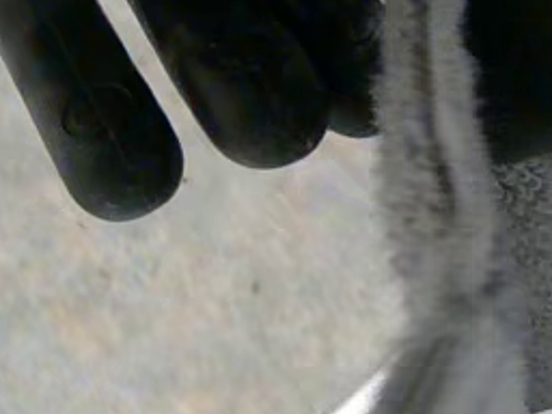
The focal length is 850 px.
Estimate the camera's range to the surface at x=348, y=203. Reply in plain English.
Along the camera's viewing axis, the surface at x=348, y=203 is 22.7 inches out.
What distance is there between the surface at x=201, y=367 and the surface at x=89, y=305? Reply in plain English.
The surface at x=201, y=367 and the surface at x=89, y=305 sit about 3.2 inches from each other.
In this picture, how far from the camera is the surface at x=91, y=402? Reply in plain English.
The surface at x=91, y=402 lies at roughly 21.8 inches from the camera.
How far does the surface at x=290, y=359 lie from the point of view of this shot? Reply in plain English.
Relative to the camera, the surface at x=290, y=359 sits at a depth of 22.5 inches.
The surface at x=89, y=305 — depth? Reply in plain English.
The surface at x=89, y=305 appears at a camera distance of 21.9 inches.
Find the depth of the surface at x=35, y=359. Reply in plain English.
The estimated depth of the surface at x=35, y=359 from the camera is 21.7 inches.
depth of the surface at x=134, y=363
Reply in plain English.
Measured from the camera, the surface at x=134, y=363 is 22.0 inches away.
